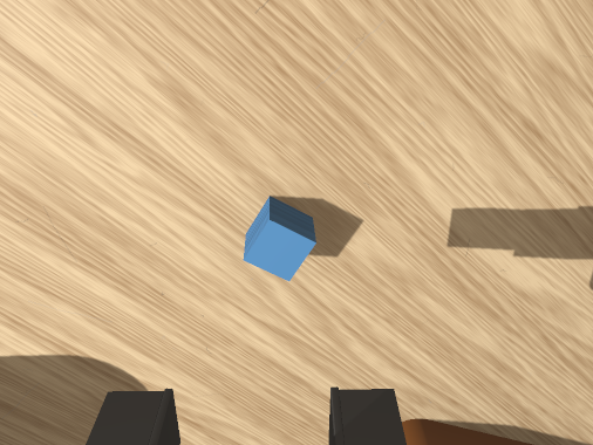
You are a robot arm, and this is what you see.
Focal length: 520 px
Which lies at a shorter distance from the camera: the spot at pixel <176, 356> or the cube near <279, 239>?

The cube near <279, 239>

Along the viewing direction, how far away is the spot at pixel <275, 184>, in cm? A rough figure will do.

21 cm

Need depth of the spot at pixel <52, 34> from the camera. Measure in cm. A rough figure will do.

18 cm

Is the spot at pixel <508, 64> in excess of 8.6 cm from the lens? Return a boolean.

True

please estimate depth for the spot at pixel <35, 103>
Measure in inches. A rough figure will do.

8 in

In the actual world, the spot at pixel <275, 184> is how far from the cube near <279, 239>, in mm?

25 mm

